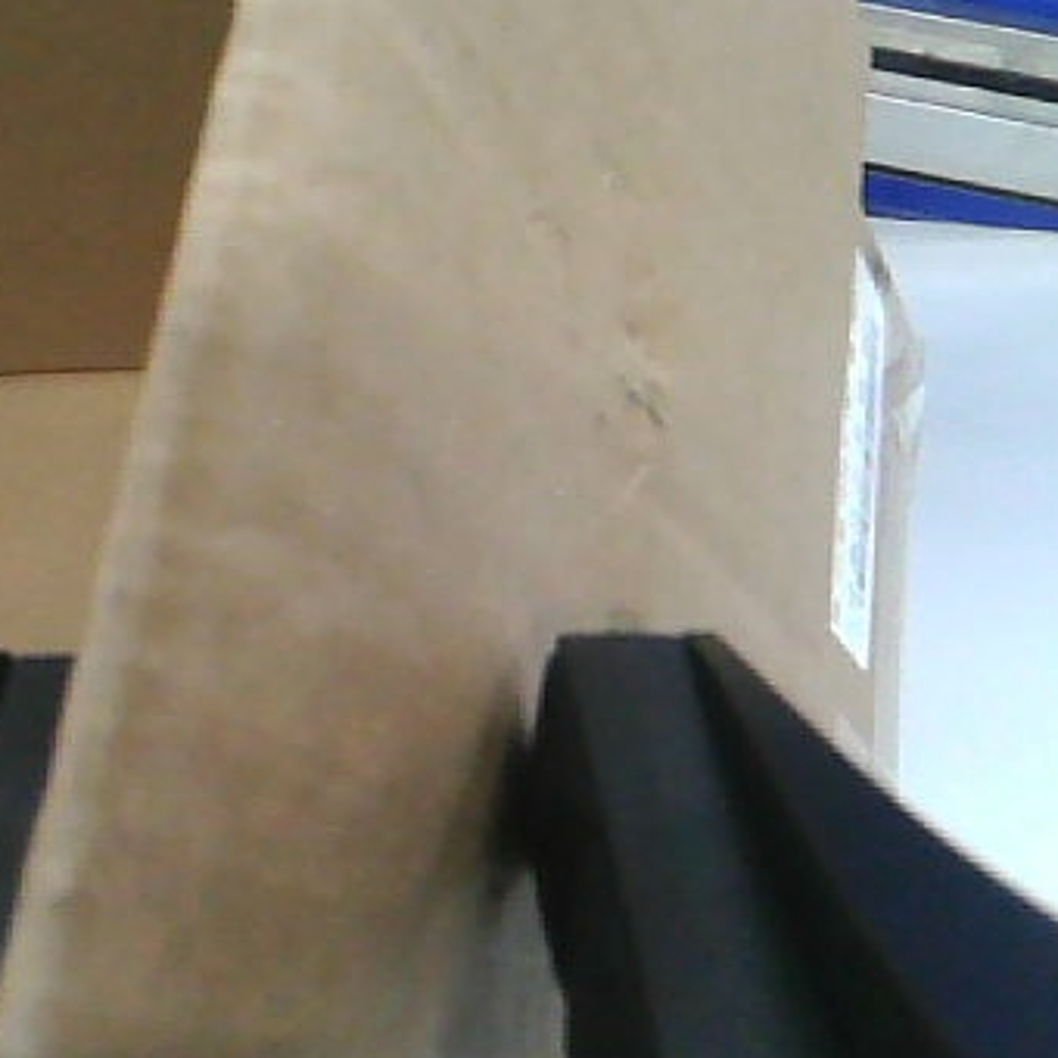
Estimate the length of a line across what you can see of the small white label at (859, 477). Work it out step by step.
Actual span ≈ 6.4 cm
Edges: (850, 654), (870, 265)
Span in pixels = √((870 − 850)² + (654 − 265)²) = 390 px
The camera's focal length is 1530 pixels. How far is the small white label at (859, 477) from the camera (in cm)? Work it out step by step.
Distance from the camera = focal length × actual span ÷ span in pixels = 1530 × 6.4 ÷ 390 = 25.1 cm
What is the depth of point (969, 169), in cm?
82.5
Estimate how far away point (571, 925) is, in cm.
8.9
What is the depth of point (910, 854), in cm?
7.7
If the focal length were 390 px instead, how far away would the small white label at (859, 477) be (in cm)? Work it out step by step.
Distance from the camera = focal length × actual span ÷ span in pixels = 390 × 6.4 ÷ 390 = 6.4 cm
